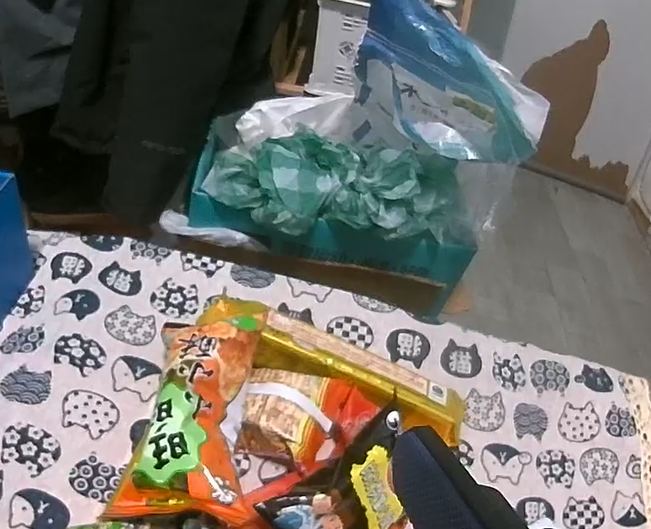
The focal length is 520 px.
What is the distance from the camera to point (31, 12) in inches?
21.46

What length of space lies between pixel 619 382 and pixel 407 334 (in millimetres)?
227

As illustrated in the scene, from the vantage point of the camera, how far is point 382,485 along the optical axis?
0.28 metres

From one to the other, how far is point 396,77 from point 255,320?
0.31 meters

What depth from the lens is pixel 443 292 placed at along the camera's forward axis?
639 mm

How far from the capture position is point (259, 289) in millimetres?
444

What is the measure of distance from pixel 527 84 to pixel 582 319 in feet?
2.54

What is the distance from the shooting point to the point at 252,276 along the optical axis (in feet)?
1.47

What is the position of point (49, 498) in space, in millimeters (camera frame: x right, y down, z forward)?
(-168, 151, 271)

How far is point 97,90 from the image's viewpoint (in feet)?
2.06

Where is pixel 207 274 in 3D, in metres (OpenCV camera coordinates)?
(-0.103, 0.008, 0.442)

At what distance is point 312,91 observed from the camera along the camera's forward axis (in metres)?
0.78

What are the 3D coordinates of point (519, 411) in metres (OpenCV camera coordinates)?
(0.175, 0.121, 0.418)

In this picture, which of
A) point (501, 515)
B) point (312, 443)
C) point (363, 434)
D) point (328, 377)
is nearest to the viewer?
point (501, 515)

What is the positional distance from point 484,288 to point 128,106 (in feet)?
2.90

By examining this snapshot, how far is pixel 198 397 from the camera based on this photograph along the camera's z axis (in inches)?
10.72

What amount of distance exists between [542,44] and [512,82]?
1239 mm

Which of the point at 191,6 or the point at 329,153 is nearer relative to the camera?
the point at 191,6

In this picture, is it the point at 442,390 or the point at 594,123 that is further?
the point at 594,123

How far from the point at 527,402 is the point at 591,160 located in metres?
1.52

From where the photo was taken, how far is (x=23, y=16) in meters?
0.54

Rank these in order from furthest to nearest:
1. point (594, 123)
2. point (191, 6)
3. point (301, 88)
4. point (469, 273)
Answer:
point (594, 123), point (469, 273), point (301, 88), point (191, 6)

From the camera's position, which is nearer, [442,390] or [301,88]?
[442,390]
